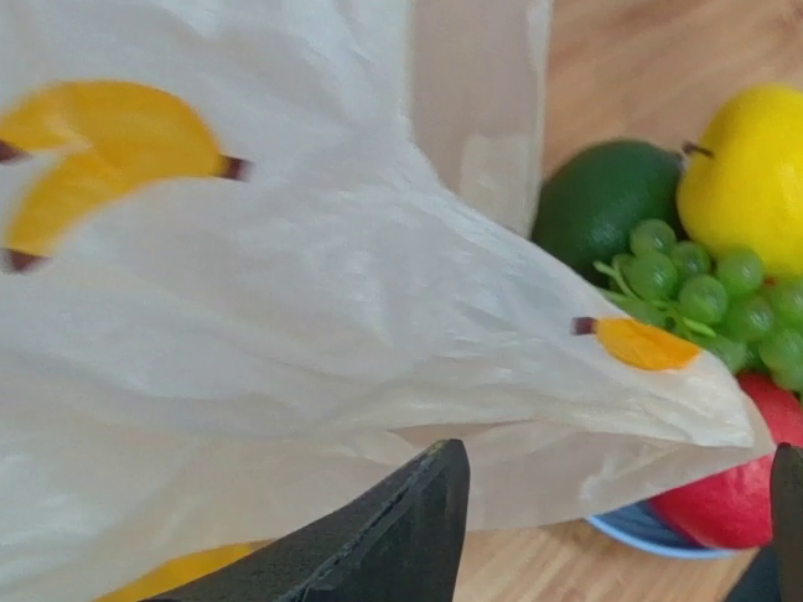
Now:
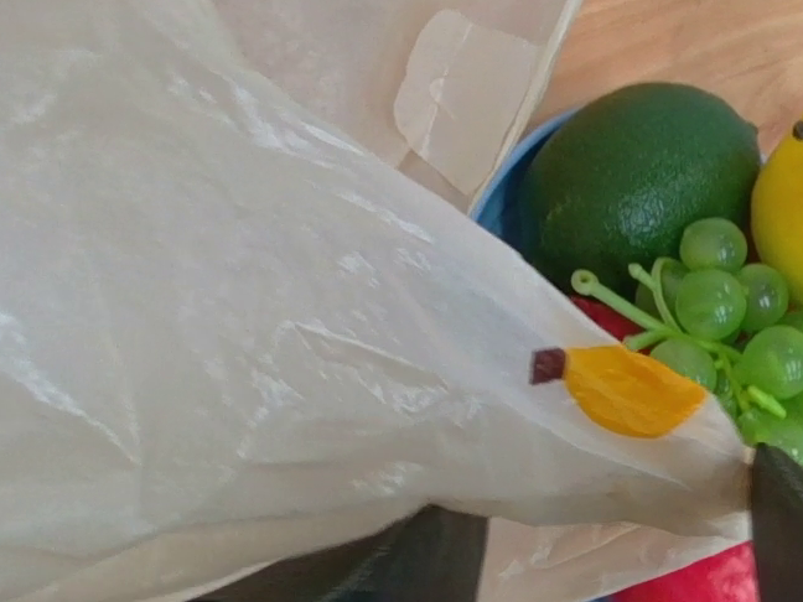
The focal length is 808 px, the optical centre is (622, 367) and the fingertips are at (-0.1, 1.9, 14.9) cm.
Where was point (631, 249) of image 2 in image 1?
[599, 253]
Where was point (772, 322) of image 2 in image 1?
[694, 276]
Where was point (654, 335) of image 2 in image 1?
[622, 303]
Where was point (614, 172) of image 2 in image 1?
[578, 210]
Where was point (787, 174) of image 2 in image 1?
[689, 178]
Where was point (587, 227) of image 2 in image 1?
[568, 247]
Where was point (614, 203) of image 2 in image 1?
[580, 229]
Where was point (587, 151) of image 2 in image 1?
[561, 200]
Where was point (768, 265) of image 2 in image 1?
[692, 241]
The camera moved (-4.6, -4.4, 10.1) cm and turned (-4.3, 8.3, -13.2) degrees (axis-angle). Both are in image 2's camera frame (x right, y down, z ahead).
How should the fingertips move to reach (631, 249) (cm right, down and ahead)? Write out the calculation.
Match in image 1: (599, 253)
Lens distortion: small
Corrected for the turn = (599, 253) rotated by (4.3, -8.3, 13.2) degrees = (515, 173)
Parallax in x = 515 - 631 = -116 px
Pixels from centre = 515 - 622 = -107 px
Depth = (focal length * move right - pixels from centre * move ahead) / parallax = (808 * (-4.6) - (-107) * 10.1) / (-116) = (-3716.8 - (-1080.7)) / (-116) = -2636.1 / (-116) = 22.7 cm
Right of the camera = (x - centre x) * depth / focal length = (631 - 622) * 22.7 / 808 = 0.3 cm
Down from the camera = (y - centre y) * depth / focal length = (249 - 367) * 22.7 / 808 = -3.3 cm
From the fingertips = (right, down, depth) - fingertips = (0.3, -3.3, 22.7) - (-0.1, 1.9, 14.9) = (0.4, -5.2, 7.8) cm
Would the fingertips close on that exact spot? no
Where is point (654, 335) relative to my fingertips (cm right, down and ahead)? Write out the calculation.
Match in image 1: (622, 303)
Lens distortion: small
Corrected for the turn = (622, 303) rotated by (4.3, -8.3, 13.2) degrees = (527, 229)
Parallax in x = 527 - 654 = -127 px
Pixels from centre = 527 - 622 = -95 px
Depth = (focal length * move right - pixels from centre * move ahead) / parallax = (808 * (-4.6) - (-95) * 10.1) / (-127) = (-3716.8 - (-959.5)) / (-127) = -2757.3 / (-127) = 21.7 cm
Right of the camera = (x - centre x) * depth / focal length = (654 - 622) * 21.7 / 808 = 0.9 cm
Down from the camera = (y - centre y) * depth / focal length = (335 - 367) * 21.7 / 808 = -0.9 cm
From the fingertips = (right, down, depth) - fingertips = (0.9, -0.9, 21.7) - (-0.1, 1.9, 14.9) = (1.0, -2.8, 6.8) cm
Would the fingertips close on that exact spot? no
